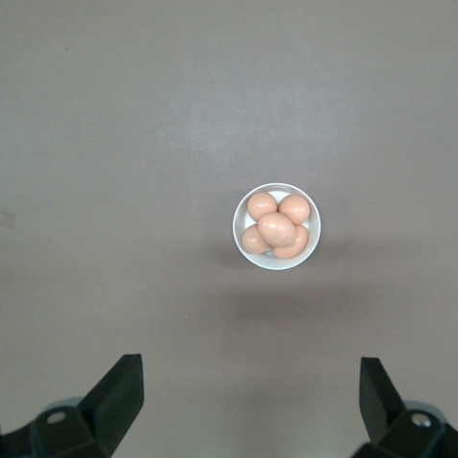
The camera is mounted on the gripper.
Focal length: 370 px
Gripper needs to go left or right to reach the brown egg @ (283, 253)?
right

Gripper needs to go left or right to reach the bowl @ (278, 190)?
right

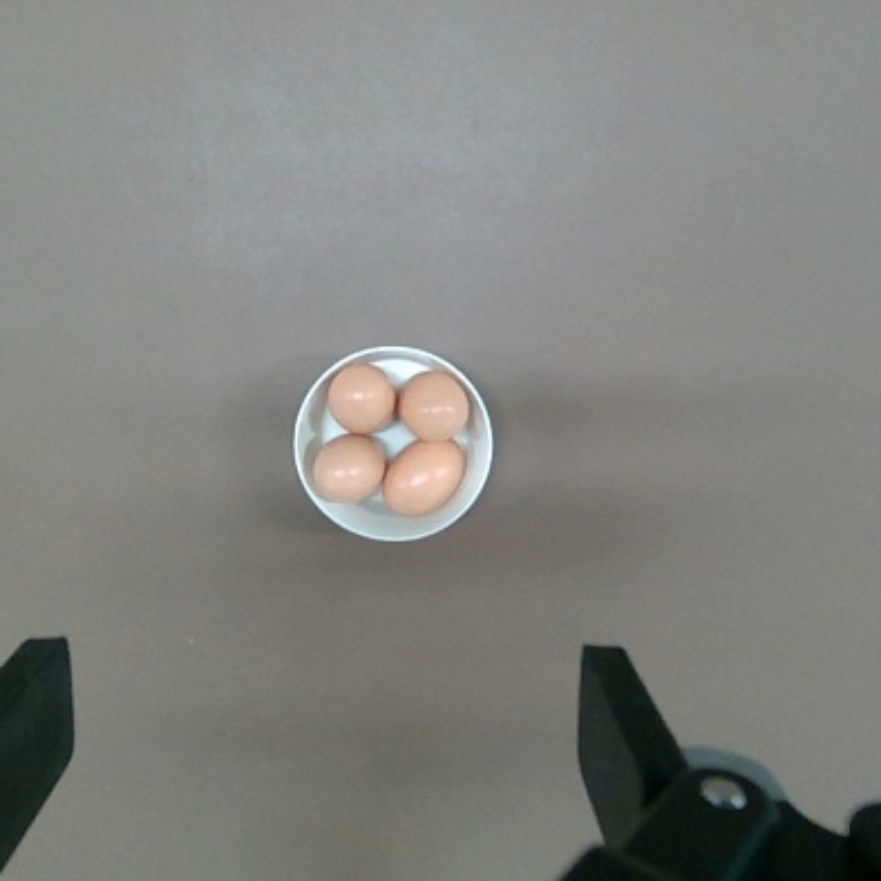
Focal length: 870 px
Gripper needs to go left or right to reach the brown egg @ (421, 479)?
right

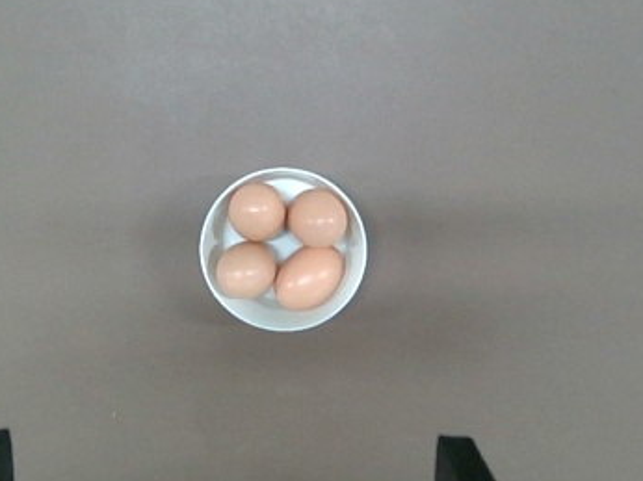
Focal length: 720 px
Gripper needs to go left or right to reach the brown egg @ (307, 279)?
right

